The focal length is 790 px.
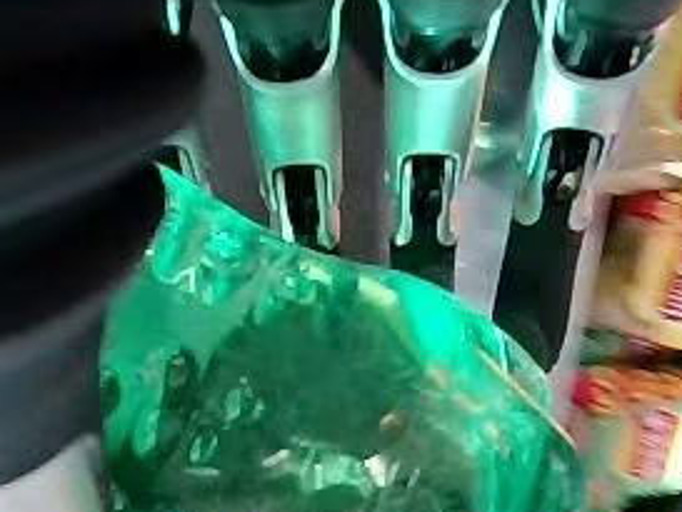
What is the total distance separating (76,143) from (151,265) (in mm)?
63

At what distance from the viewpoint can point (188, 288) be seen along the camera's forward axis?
0.382ft

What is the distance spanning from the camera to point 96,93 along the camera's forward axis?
56 millimetres

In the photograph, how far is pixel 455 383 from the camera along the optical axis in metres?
0.114

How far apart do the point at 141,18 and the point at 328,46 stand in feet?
0.267

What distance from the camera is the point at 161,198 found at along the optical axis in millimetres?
70

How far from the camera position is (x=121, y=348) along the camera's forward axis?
11.2 centimetres

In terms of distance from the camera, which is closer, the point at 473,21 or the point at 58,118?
the point at 58,118

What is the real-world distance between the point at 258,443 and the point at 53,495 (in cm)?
3.8

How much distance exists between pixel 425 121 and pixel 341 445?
0.195ft

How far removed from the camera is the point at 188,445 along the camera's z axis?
0.108m

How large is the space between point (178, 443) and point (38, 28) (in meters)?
0.069

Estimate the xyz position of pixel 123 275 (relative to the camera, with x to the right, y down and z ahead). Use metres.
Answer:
(-0.018, 0.002, 0.065)

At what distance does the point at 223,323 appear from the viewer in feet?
0.383

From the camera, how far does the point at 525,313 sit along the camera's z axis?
0.563ft

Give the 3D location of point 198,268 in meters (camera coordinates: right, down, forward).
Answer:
(-0.021, 0.002, 0.118)

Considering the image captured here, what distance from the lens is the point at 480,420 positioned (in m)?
0.112

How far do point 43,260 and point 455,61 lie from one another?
8.8cm

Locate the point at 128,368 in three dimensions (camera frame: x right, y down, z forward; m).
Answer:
(-0.031, 0.016, 0.112)
